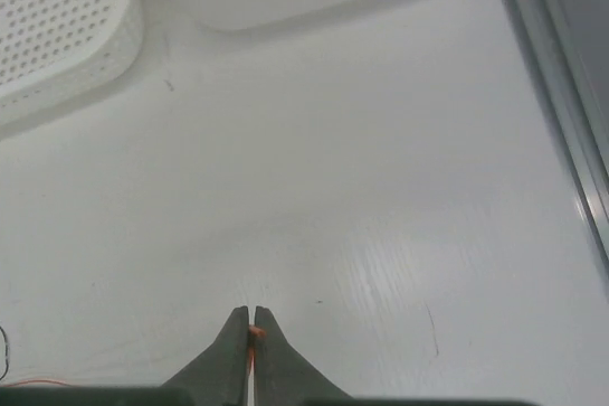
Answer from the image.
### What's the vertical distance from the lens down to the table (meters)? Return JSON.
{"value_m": 0.394}

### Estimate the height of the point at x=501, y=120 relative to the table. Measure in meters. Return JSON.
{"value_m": 0.000}

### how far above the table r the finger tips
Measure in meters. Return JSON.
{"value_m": 0.246}

